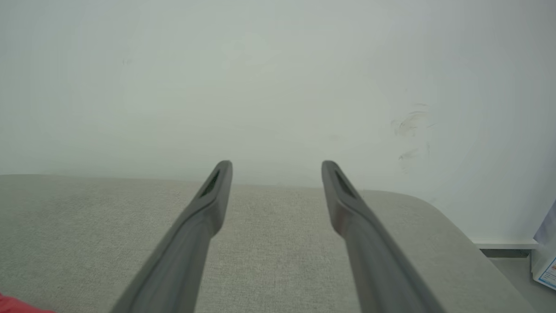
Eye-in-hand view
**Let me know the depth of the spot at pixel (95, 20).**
530 millimeters

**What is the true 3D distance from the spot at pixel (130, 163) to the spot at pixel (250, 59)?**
483 millimeters

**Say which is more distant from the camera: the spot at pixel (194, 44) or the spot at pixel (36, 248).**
the spot at pixel (194, 44)

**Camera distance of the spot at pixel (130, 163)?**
678 millimeters

